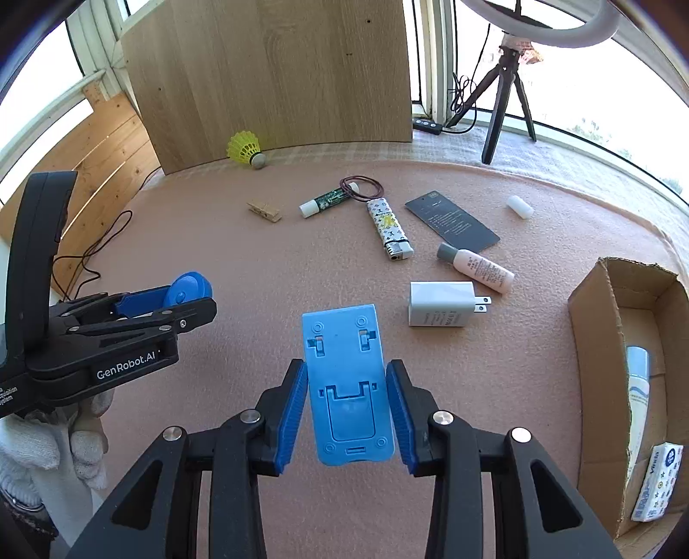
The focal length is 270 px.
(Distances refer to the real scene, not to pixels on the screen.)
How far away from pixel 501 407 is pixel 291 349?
0.170m

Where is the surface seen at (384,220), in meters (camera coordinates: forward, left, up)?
(0.253, -0.039, 0.077)

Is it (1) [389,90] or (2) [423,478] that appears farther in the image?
(1) [389,90]

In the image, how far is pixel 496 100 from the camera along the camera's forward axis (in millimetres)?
250

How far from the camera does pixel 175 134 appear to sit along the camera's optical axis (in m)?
0.391

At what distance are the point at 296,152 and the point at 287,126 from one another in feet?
0.169

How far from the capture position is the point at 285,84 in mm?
308

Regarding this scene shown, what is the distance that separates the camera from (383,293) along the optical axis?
0.223m

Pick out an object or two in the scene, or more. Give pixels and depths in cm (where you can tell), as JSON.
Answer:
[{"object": "wooden clothes peg", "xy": [264, 211], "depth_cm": 29.1}, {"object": "patterned lighter", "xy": [388, 230], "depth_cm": 24.5}, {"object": "grey cap", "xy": [447, 252], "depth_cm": 21.8}, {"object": "yellow shuttlecock", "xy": [248, 150], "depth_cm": 36.1}, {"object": "open brown cardboard box", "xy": [594, 318]}, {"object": "green lip balm stick", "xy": [325, 202], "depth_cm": 28.1}]

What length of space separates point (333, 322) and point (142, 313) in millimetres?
163

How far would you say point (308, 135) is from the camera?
38.1 cm

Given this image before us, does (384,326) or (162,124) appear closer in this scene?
(384,326)

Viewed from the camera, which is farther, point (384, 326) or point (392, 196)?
point (392, 196)

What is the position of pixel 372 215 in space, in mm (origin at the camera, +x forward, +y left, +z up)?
(263, -27, 86)

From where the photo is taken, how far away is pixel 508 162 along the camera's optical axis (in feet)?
1.009

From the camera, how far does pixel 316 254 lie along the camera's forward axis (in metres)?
0.257

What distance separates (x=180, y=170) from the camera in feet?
1.530

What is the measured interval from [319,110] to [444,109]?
0.215 m
